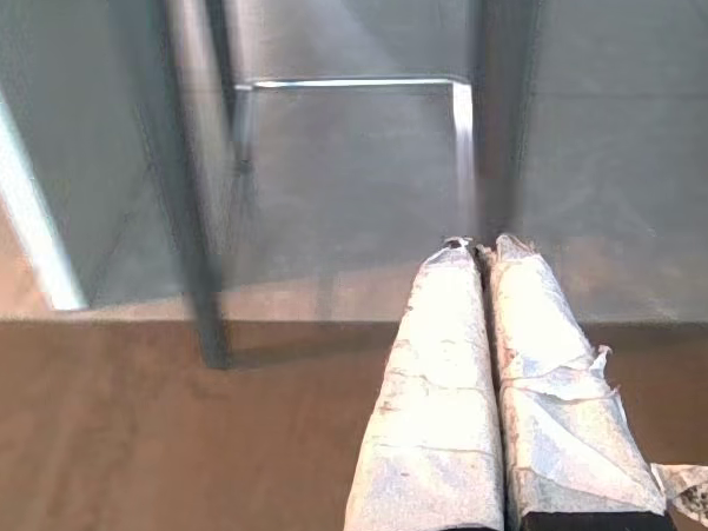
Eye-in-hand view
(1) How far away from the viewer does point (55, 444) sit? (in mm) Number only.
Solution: 883
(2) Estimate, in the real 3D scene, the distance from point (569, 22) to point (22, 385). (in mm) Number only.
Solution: 1278
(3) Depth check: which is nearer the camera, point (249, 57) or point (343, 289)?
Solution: point (343, 289)
